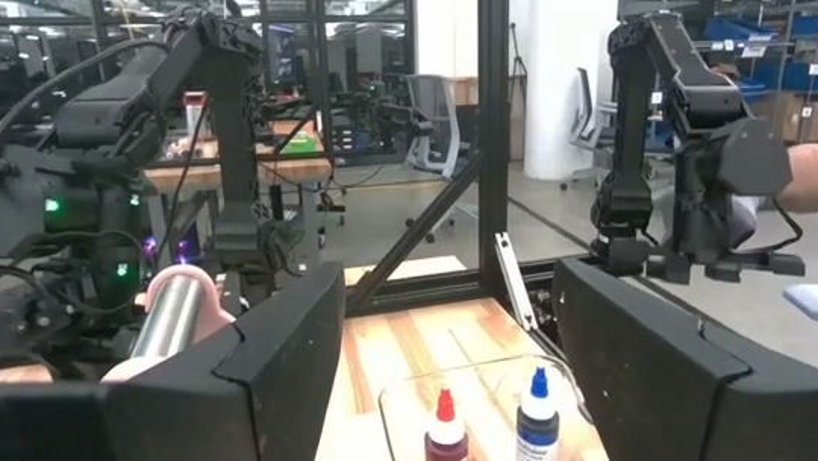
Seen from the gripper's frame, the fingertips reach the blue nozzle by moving 97 millimeters right, 233 millimeters down and 231 millimeters forward.
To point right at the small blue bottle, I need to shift 92 millimeters right and 256 millimeters down.
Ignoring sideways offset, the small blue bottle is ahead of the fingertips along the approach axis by 215 millimeters.
